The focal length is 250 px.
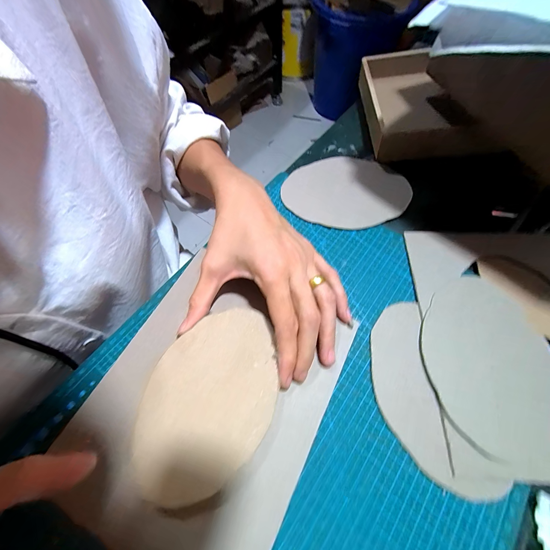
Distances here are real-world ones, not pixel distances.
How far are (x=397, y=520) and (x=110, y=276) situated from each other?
26.7cm

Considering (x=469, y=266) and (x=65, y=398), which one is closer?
(x=65, y=398)

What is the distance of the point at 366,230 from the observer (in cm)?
25.2

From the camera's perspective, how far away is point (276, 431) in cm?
17.9

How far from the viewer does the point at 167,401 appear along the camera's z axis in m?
0.179

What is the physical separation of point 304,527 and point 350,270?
0.611 feet

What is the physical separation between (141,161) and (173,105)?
9.4 cm

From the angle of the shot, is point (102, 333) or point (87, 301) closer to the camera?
point (87, 301)

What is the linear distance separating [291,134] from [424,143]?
1.334m

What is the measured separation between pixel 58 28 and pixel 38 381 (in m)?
0.242

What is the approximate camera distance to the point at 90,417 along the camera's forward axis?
184 mm

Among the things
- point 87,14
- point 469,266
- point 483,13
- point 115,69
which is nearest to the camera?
point 483,13

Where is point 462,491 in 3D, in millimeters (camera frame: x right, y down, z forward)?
(120, 138, 161)

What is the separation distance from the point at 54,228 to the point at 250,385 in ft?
0.566

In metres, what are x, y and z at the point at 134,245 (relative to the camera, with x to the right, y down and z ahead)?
(-0.124, -0.026, 0.222)

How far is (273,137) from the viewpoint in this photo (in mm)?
1459

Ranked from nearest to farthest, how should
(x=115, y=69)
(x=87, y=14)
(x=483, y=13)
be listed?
(x=483, y=13)
(x=87, y=14)
(x=115, y=69)

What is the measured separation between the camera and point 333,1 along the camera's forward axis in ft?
3.162

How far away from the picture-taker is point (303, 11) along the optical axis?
1.098m

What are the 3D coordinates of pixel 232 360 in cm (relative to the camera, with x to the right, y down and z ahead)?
(-3.2, 6.4, 18.9)

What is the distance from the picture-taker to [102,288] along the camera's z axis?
0.681 ft

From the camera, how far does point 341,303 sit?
206 millimetres

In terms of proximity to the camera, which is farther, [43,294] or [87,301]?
[87,301]
